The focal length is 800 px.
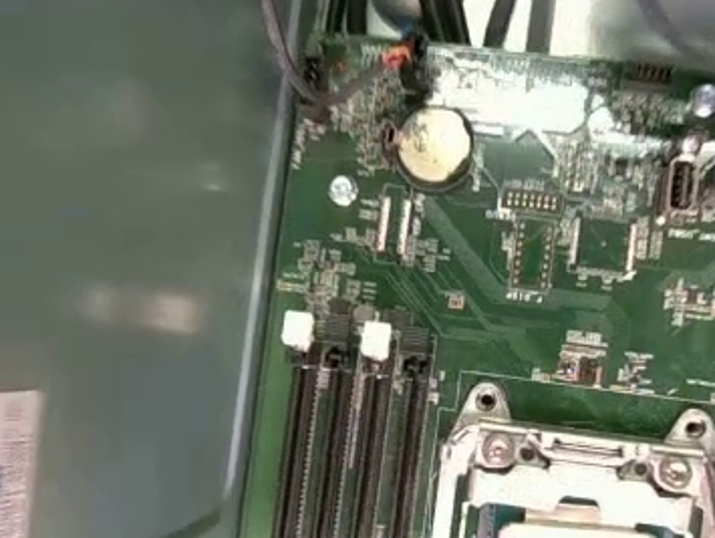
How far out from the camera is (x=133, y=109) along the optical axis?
0.473 ft

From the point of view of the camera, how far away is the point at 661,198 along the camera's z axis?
20.6 centimetres

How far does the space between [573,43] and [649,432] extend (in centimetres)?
11.4

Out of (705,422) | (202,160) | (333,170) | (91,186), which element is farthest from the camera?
(333,170)

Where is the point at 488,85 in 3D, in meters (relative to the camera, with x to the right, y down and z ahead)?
(0.036, -0.050, 0.222)

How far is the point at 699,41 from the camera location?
0.744 ft

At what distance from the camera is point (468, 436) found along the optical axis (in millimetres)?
208

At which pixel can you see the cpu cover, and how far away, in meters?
(587, 450), 0.198 meters

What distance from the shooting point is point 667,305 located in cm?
20.6

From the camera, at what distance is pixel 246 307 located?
21.3cm

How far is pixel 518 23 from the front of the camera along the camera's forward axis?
0.782ft

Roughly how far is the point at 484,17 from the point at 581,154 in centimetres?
5.5

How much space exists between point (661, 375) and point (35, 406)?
0.152m

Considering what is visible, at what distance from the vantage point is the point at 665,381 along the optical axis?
20.3 centimetres

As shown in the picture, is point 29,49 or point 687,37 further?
point 687,37

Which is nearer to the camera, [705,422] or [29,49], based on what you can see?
[29,49]

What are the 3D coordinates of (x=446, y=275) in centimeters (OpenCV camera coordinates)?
(2.4, 0.2, 21.7)

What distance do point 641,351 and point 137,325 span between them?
5.03 inches

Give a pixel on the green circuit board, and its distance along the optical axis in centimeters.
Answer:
(607, 256), 21.0 centimeters

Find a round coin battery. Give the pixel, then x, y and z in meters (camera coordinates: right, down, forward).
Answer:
[436, 146], at (0.021, -0.032, 0.216)
